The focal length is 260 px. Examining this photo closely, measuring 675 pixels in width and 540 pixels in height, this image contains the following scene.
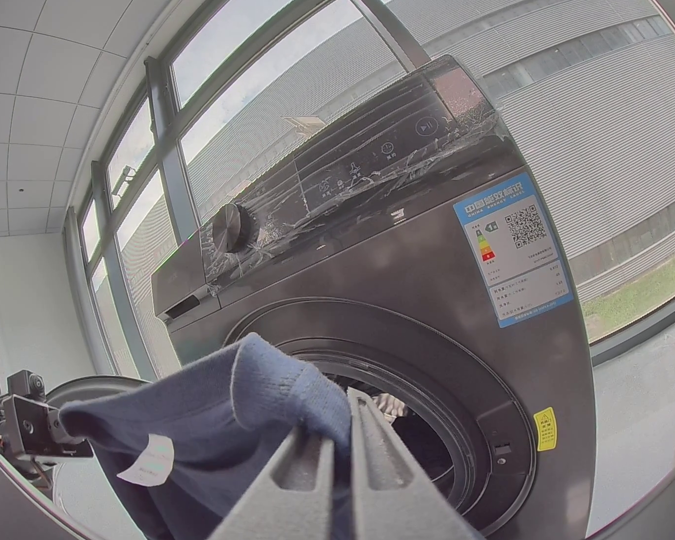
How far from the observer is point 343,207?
0.222 meters

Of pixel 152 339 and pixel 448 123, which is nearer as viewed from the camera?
pixel 448 123

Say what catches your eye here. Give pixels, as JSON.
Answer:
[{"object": "shirt", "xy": [217, 412]}]

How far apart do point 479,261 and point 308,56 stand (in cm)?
134.2

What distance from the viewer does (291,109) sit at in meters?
1.076

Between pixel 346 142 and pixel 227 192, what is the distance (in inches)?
50.35

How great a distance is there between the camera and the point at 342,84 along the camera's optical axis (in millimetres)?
969

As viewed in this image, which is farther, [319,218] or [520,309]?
[319,218]

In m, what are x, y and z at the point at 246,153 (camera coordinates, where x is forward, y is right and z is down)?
(1.211, -0.477, -0.605)

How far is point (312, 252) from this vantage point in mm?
248

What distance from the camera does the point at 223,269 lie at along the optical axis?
304mm

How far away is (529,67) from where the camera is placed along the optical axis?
60.5 cm

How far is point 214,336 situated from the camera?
0.353 metres

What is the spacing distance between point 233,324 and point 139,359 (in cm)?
249.4

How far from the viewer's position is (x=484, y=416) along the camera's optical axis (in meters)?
0.208

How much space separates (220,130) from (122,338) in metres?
2.280

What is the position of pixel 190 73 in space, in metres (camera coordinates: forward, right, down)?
(1.286, -1.000, -1.317)

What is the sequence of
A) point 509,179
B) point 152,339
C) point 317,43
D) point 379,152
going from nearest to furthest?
1. point 509,179
2. point 379,152
3. point 317,43
4. point 152,339
